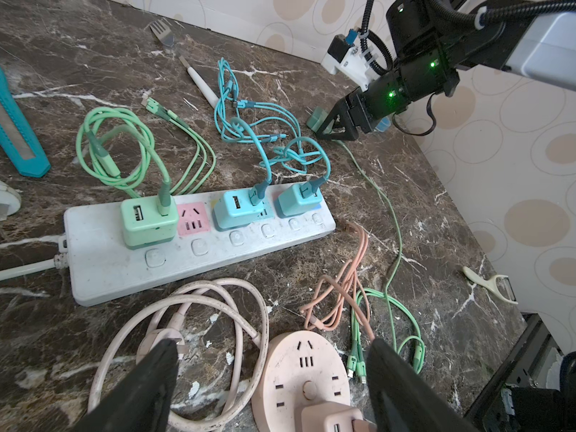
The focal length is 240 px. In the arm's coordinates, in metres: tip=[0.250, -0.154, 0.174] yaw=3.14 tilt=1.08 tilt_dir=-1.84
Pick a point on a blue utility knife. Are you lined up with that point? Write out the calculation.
Blue utility knife: pixel (26, 150)
Spot straight below the gripper: (188, 368)
Gap right in the image ≈ -0.181 m
Gap up in the image ≈ 0.168 m
Image right, in the arm's axes = (cos(yaw), sin(yaw)) = (cos(3.14), sin(3.14)) = (-1.000, 0.002)
Image up, in the arm's axes = (-sin(yaw), cos(yaw)) = (-0.002, -1.000)
Move = gap right · image right + gap up · image up = -0.181 · (-1.000, 0.002) + 0.168 · (-0.002, -1.000) = (0.181, -0.168) m
Goal = tip + move = (0.250, -0.154) + (0.181, -0.168) = (0.431, -0.322) m
Distance to move = √(0.181² + (-0.168)²) = 0.247 m
Lined up (within 0.02 m)? 0.247 ≥ 0.02, so no
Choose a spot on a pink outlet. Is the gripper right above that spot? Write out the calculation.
Pink outlet: pixel (193, 221)
Spot straight below the gripper: (188, 368)
Gap right in the image ≈ -0.021 m (as if seen from straight overhead; perspective puts the point's pixel right of the landing spot)
Gap up in the image ≈ 0.124 m
Image right, in the arm's axes = (cos(yaw), sin(yaw)) = (cos(3.14), sin(3.14)) = (-1.000, 0.002)
Image up, in the arm's axes = (-sin(yaw), cos(yaw)) = (-0.002, -1.000)
Move = gap right · image right + gap up · image up = -0.021 · (-1.000, 0.002) + 0.124 · (-0.002, -1.000) = (0.021, -0.124) m
Goal = tip + move = (0.250, -0.154) + (0.021, -0.124) = (0.271, -0.278) m
Distance to move = √(0.021² + (-0.124)²) = 0.126 m
Lined up (within 0.02 m)? 0.126 ≥ 0.02, so no
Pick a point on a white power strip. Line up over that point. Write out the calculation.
White power strip: pixel (112, 270)
Spot straight below the gripper: (188, 368)
Gap right in the image ≈ -0.079 m
Gap up in the image ≈ 0.065 m
Image right, in the arm's axes = (cos(yaw), sin(yaw)) = (cos(3.14), sin(3.14)) = (-1.000, 0.002)
Image up, in the arm's axes = (-sin(yaw), cos(yaw)) = (-0.002, -1.000)
Move = gap right · image right + gap up · image up = -0.079 · (-1.000, 0.002) + 0.065 · (-0.002, -1.000) = (0.079, -0.065) m
Goal = tip + move = (0.250, -0.154) + (0.079, -0.065) = (0.329, -0.219) m
Distance to move = √(0.079² + (-0.065)²) = 0.102 m
Already lined up (within 0.02 m)? 0.102 ≥ 0.02, so no
